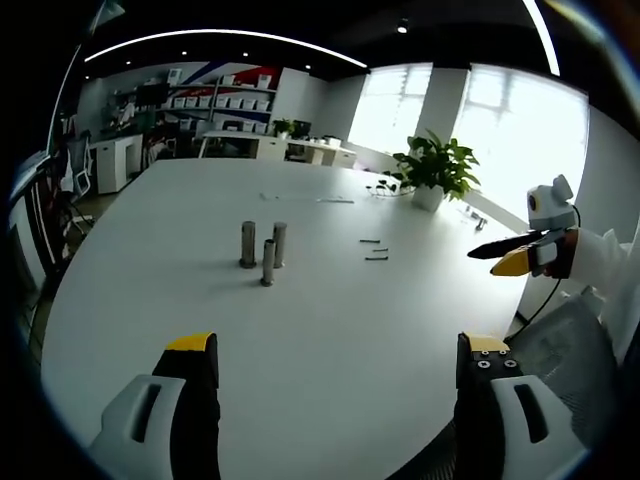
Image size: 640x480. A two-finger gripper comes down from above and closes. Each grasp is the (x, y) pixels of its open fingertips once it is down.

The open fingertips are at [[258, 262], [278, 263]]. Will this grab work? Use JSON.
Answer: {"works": true}

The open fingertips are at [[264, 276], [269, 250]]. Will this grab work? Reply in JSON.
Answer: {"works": true}

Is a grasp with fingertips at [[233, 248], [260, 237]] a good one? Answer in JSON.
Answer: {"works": true}

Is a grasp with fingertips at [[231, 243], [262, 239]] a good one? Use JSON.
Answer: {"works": true}

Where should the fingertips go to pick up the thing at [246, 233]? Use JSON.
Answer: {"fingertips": [[236, 252], [259, 235]]}

